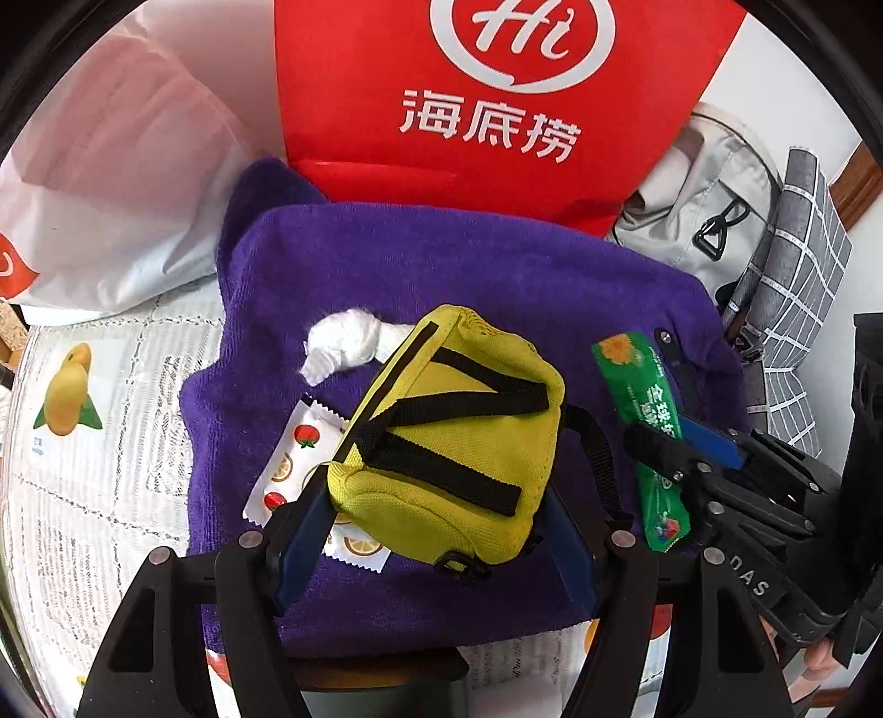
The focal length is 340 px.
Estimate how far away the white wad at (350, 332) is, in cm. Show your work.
Real span ≈ 2.7 cm
Edges: (343, 311), (362, 365)
Span in pixels = √((362 − 343)² + (365 − 311)²) = 57 px
Depth = focal length × real span ÷ span in pixels = 340 × 2.7 ÷ 57 = 16.1 cm
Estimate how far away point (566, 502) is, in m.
0.088
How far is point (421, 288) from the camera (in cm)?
18.0
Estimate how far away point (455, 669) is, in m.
0.085
